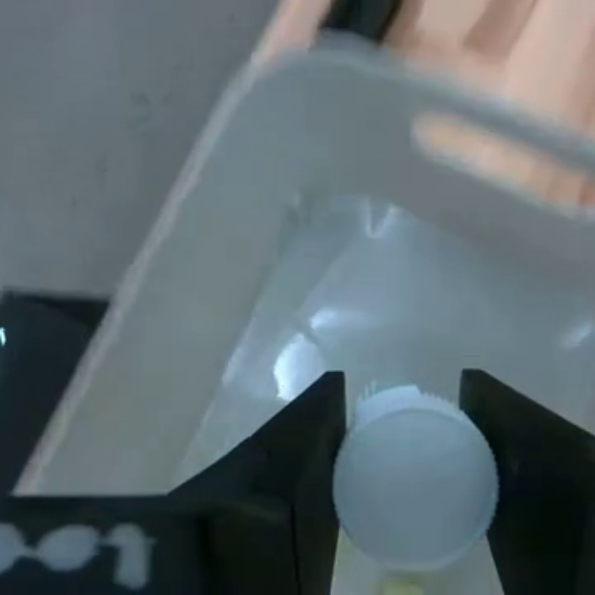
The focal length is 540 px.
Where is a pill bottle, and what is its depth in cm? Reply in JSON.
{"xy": [410, 480], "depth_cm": 8.0}
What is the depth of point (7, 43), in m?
1.120
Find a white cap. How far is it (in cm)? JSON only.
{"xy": [410, 447], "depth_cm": 8.0}
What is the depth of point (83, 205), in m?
1.055
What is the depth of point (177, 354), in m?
0.152
